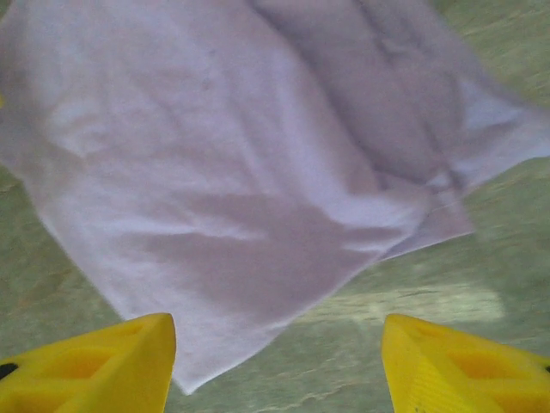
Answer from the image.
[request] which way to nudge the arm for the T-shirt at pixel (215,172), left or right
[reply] Hmm, left.
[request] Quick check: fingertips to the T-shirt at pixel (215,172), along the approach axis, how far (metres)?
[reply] The T-shirt at pixel (215,172) is 0.127 m ahead.
